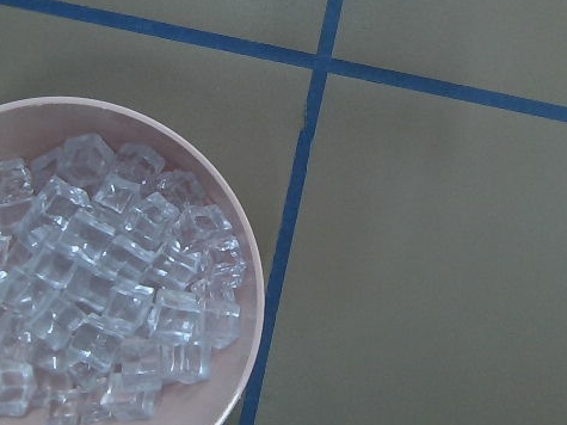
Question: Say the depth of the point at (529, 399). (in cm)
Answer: Roughly 38.3 centimeters.

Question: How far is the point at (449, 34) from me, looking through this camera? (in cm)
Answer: About 36.9 centimeters.

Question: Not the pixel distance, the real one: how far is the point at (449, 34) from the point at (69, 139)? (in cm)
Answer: My estimate is 25.3 centimeters.

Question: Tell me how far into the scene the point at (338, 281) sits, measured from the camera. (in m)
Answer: It's roughly 0.374 meters from the lens.

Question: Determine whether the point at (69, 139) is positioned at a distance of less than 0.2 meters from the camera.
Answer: No

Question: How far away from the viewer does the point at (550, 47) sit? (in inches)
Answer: It's roughly 14.6 inches from the lens.

